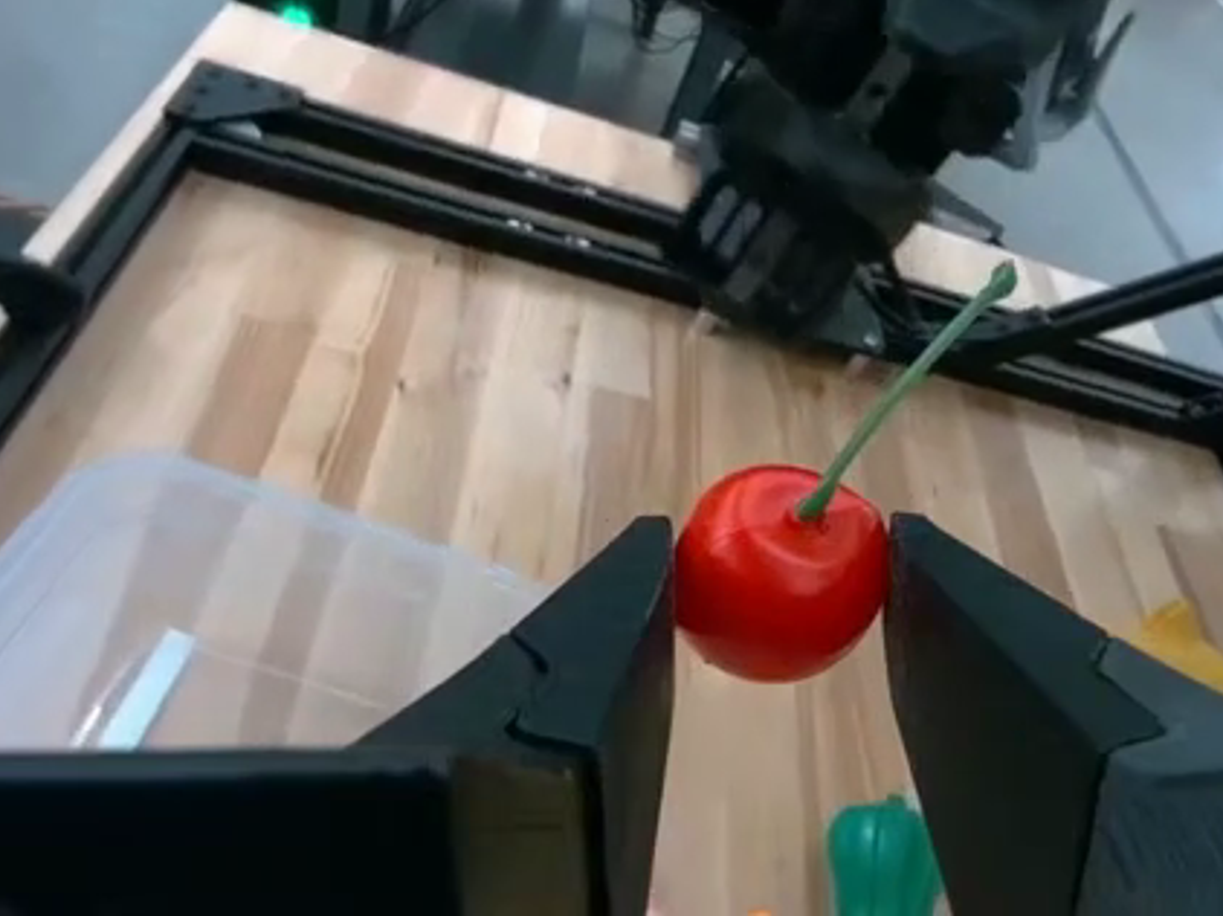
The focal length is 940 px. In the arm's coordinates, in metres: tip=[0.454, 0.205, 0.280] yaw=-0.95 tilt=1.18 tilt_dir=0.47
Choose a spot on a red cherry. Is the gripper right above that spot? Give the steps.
Red cherry: pixel (781, 569)
Where the gripper would land: (793, 565)
Offset right in the image ≈ -0.007 m
Offset up in the image ≈ -0.010 m
Image right, in the arm's axes = (cos(yaw), sin(yaw)) = (cos(-0.95), sin(-0.95)) = (0.582, -0.813)
Image up, in the arm's axes = (-sin(yaw), cos(yaw)) = (0.813, 0.582)
Move = offset right × image right + offset up × image up = -0.007 × (0.582, -0.813) + (-0.010) × (0.813, 0.582) = (-0.012, 0.000) m
New position = tip + move = (0.454, 0.205) + (-0.012, 0.000) = (0.442, 0.205) m
Distance to move = √((-0.012)² + 0.000²) = 0.012 m
Lined up (within 0.02 m)? 0.012 < 0.02, so yes
